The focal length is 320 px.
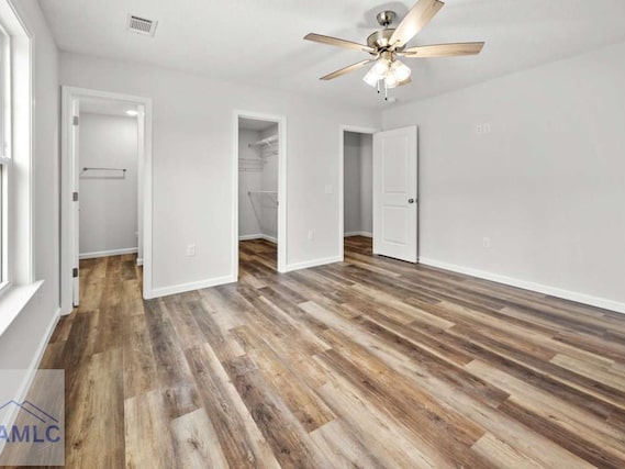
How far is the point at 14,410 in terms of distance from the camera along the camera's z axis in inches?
62.3

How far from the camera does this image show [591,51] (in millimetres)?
2958

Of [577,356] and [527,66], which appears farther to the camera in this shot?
[527,66]

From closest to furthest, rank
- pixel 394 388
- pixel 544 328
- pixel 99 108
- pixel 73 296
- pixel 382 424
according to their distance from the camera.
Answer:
pixel 382 424
pixel 394 388
pixel 544 328
pixel 73 296
pixel 99 108

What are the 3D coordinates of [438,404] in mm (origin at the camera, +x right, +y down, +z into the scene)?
(673, 907, 1688)

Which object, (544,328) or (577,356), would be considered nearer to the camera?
(577,356)

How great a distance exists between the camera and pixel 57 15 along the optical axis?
2380 mm

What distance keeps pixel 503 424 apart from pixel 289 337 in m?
1.45

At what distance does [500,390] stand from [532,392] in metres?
0.17

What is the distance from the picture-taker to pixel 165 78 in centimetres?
338

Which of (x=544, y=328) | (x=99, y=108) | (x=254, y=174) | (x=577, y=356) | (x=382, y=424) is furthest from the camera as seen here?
(x=254, y=174)

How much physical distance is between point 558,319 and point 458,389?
1.65 meters

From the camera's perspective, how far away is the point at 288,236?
438cm

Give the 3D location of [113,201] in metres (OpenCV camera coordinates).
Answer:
(-3.43, -0.57, 5.53)

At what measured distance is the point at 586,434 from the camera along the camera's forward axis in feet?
4.83

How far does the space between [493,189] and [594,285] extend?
4.63 ft

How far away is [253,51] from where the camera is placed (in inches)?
117

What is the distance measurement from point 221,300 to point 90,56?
2629 mm

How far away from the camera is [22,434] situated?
1488 millimetres

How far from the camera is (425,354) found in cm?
220

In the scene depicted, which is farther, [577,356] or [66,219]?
[66,219]

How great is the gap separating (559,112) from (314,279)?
3.18 metres

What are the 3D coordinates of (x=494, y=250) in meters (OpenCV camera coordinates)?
(2.24, 0.20, 3.89)
